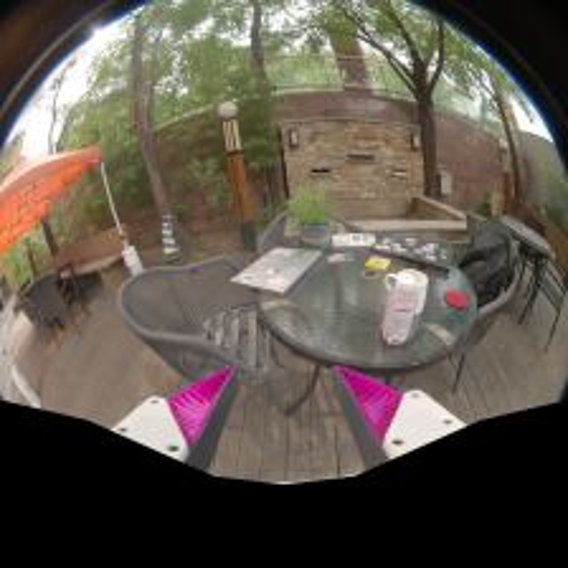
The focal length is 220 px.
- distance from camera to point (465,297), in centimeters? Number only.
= 51
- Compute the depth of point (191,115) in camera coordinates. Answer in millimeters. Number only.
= 2308
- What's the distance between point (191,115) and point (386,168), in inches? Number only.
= 128
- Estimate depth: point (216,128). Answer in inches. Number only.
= 97
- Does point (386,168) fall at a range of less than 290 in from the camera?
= Yes.
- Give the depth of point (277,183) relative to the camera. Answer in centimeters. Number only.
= 321
